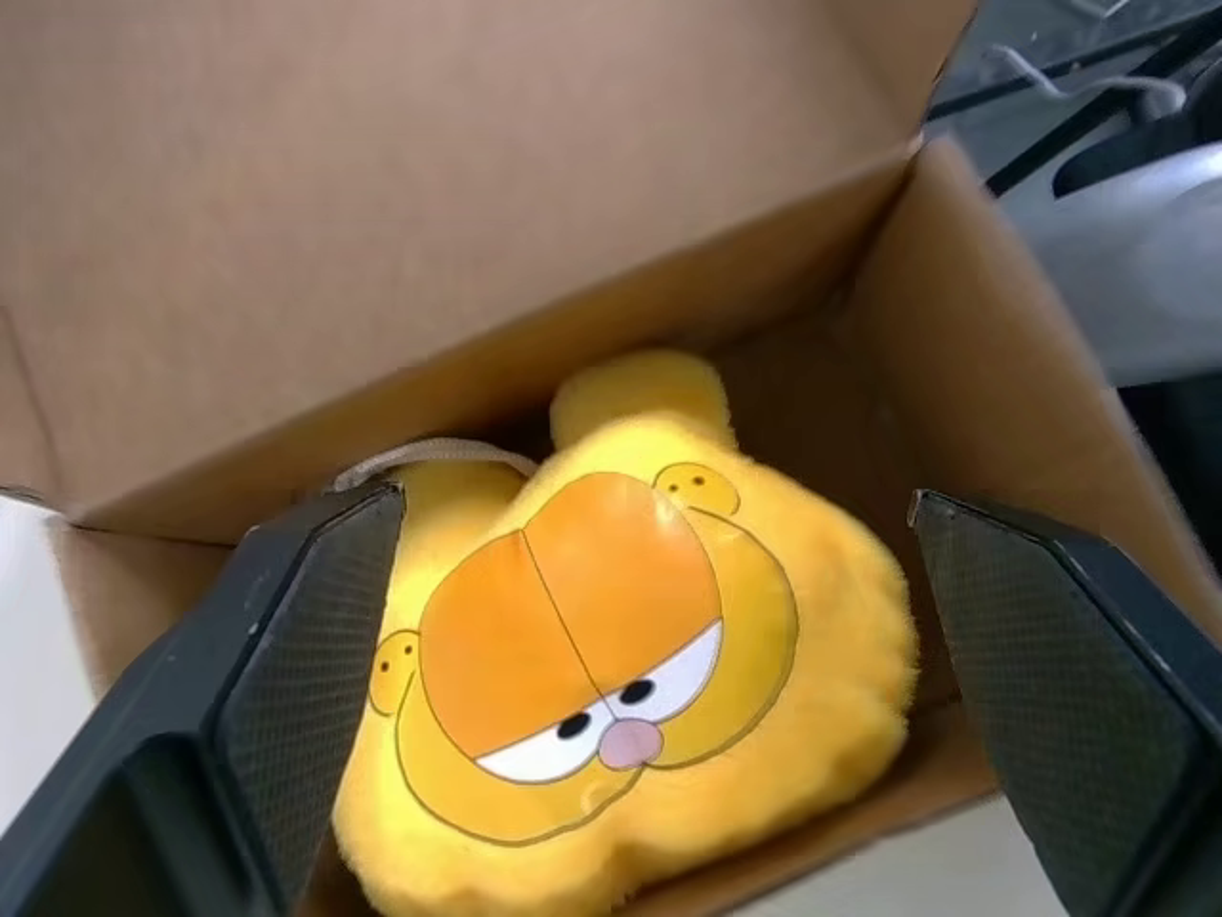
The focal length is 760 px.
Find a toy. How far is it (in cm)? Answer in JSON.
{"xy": [646, 660], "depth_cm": 13.0}
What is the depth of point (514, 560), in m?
0.138
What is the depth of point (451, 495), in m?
0.159
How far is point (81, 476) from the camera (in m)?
0.145
